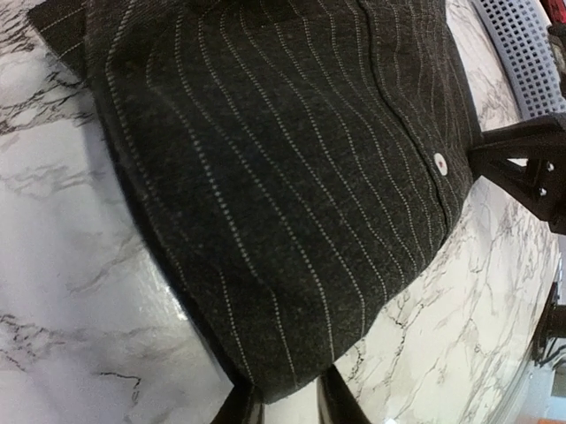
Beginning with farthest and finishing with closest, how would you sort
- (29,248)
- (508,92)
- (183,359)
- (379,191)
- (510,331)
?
(508,92) > (510,331) > (379,191) > (183,359) > (29,248)

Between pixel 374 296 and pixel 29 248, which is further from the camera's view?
pixel 374 296

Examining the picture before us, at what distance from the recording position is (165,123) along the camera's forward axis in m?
0.084

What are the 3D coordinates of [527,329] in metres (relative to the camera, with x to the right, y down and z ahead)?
(0.326, 0.153, 0.297)

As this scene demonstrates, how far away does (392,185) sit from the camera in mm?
120

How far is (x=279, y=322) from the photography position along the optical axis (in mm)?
95

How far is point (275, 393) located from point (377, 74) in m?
0.148

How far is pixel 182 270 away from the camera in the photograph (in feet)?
0.300

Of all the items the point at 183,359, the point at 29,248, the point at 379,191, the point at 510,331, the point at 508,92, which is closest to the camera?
the point at 29,248

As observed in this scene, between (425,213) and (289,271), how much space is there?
0.075 meters

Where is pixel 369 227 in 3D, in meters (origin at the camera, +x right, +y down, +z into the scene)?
(0.031, 0.004, 0.113)

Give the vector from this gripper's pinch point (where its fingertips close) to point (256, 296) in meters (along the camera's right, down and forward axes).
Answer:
(-0.011, -0.028, 0.001)

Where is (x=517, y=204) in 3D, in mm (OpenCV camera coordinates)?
(274, -16, 284)

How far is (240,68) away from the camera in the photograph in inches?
3.90

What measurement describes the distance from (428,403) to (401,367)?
0.054 meters

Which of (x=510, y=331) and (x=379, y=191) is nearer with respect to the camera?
(x=379, y=191)

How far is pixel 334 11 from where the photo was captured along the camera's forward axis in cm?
11.3

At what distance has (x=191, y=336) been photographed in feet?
0.311

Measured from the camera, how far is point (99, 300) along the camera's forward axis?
3.16 inches

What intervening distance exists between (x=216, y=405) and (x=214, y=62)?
12.7 cm

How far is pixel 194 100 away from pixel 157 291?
0.212ft

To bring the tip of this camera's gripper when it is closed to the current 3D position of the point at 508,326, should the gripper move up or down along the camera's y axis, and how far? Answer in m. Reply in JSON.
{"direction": "down", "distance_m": 0.064}

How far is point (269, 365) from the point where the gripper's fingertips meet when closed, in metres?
0.008

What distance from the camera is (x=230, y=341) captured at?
0.092 m

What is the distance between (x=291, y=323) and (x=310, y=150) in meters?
0.061

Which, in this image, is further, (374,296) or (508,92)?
(508,92)

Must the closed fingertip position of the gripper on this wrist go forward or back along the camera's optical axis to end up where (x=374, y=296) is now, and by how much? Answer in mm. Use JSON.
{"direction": "forward", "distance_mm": 18}
